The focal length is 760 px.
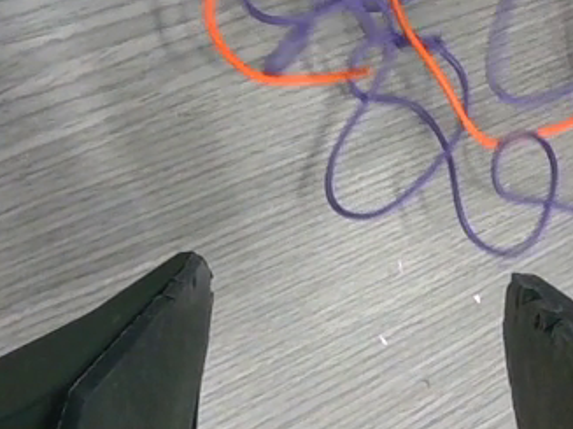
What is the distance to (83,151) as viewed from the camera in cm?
18.1

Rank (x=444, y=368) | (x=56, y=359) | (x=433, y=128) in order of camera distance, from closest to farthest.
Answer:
(x=56, y=359)
(x=433, y=128)
(x=444, y=368)

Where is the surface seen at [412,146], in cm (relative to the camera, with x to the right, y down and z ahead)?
(3.7, -2.0, 21.5)

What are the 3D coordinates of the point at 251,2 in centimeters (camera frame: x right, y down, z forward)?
(-0.8, -5.3, 18.8)

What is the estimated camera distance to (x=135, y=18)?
179 millimetres

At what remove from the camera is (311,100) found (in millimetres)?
200

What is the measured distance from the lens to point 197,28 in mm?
185

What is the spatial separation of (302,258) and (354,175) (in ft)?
0.088

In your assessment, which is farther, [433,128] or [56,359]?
[433,128]

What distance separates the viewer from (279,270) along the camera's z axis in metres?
0.207

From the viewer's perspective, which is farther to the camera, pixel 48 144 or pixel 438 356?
pixel 438 356

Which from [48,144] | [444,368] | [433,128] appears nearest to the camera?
[48,144]

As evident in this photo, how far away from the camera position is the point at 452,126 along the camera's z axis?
0.218 m

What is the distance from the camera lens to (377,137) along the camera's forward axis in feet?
0.688

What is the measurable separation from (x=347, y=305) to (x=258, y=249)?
0.109ft

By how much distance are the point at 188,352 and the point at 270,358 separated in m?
0.082

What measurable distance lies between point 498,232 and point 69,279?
127 millimetres

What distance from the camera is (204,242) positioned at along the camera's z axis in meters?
0.197

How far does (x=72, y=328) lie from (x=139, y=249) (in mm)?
83

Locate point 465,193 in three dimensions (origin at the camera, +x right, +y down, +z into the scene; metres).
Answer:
(0.055, -0.006, 0.225)

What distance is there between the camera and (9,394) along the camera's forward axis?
0.084 metres

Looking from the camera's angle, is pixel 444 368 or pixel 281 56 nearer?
pixel 281 56

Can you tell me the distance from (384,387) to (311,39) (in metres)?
0.106
